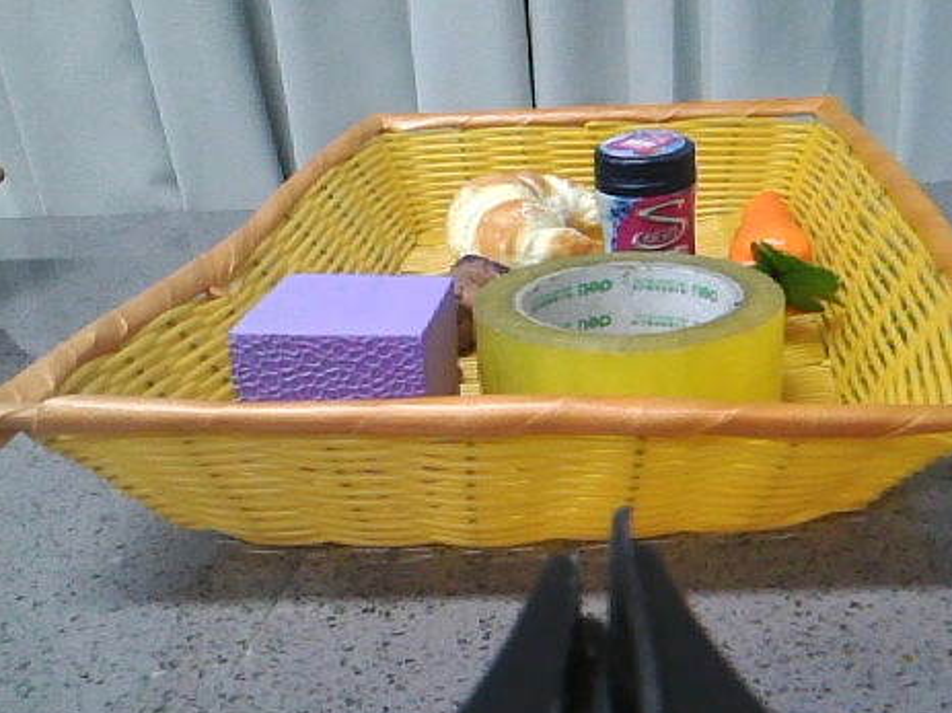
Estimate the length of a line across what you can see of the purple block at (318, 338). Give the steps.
Actual span ≈ 7.1 cm
Edges: (231, 338), (453, 338)
Apparent span = 453 - 231 = 222 px
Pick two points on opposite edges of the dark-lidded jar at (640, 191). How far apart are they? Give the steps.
Actual span ≈ 4.6 cm
Edges: (597, 191), (696, 191)
Apparent span = 696 - 597 = 99 px
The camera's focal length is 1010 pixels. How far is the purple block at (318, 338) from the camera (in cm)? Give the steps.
Distance from the camera = focal length * actual span / apparent span = 1010 * 7.1 / 222 = 32.3 cm
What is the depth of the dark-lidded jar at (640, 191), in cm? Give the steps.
Distance from the camera = focal length * actual span / apparent span = 1010 * 4.6 / 99 = 46.9 cm
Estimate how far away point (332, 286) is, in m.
0.35
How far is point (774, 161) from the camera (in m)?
0.60
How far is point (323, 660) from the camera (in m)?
0.27
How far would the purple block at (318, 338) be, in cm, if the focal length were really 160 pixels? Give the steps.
Distance from the camera = focal length * actual span / apparent span = 160 * 7.1 / 222 = 5.1 cm
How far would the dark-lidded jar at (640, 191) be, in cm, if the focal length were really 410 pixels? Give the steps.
Distance from the camera = focal length * actual span / apparent span = 410 * 4.6 / 99 = 19.1 cm
